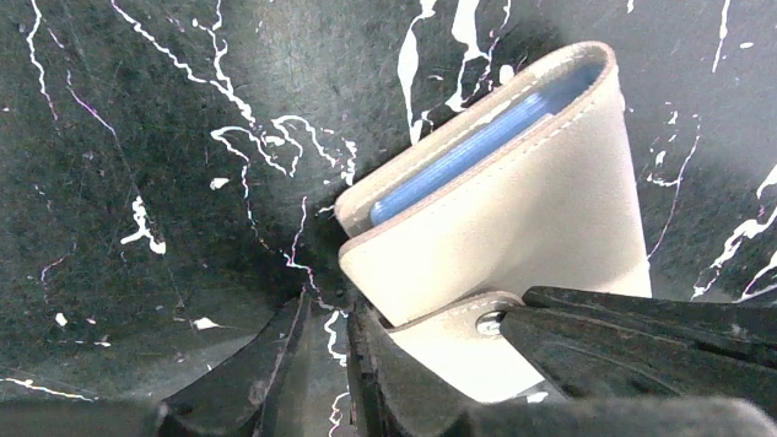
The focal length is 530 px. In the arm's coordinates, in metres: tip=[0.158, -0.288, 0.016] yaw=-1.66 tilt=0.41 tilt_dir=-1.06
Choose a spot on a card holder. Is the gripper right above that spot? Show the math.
Card holder: at (528, 220)
Going straight down, the gripper lands at: (321, 300)
Gap right in the picture: about 0.048 m
Gap up in the picture: about 0.029 m
Picture right, in the arm's axes = (cos(yaw), sin(yaw)) = (cos(-1.66), sin(-1.66)) = (-0.089, -0.996)
Picture up, in the arm's axes = (-sin(yaw), cos(yaw)) = (0.996, -0.089)
Move = gap right * picture right + gap up * picture up = 0.048 * (-0.089, -0.996) + 0.029 * (0.996, -0.089) = (0.025, -0.050) m
Goal = tip + move = (0.158, -0.288) + (0.025, -0.050) = (0.183, -0.338) m
Length of the move = sqrt(0.025^2 + (-0.050)^2) = 0.056 m
Lined up (within 0.02 m)? 0.056 >= 0.02, so no
